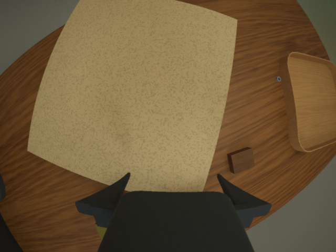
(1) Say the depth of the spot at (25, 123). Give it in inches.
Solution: 9.1 inches
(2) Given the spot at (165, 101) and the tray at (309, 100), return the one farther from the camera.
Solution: the tray at (309, 100)
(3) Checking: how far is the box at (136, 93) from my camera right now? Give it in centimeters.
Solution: 17.3 centimeters
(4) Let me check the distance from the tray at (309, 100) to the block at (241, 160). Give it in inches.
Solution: 9.1 inches
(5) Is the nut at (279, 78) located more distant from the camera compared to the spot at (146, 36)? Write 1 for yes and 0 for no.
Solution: 1
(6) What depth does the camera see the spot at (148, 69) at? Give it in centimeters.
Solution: 17.4 centimeters
